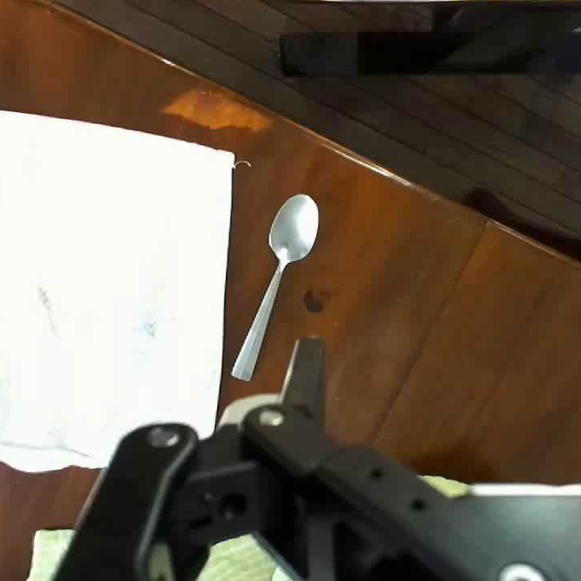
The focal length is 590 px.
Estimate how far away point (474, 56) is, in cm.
111.8
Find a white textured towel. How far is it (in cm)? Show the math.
Position in the image: (43, 223)
Edge pixels: (22, 469), (45, 117)
Apparent size = sqrt((45 - 22)^2 + (469 - 117)^2) = 353 px
True size: about 28.5 cm
Depth = focal length * true size / apparent size = 590 * 28.5 / 353 = 47.6 cm
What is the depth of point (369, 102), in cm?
120.0
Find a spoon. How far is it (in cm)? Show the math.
Position in the image: (294, 228)
Edge pixels: (244, 380), (305, 195)
Apparent size = sqrt((305 - 244)^2 + (380 - 195)^2) = 195 px
True size: about 16.0 cm
Depth = focal length * true size / apparent size = 590 * 16.0 / 195 = 48.4 cm
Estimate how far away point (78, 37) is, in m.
0.420
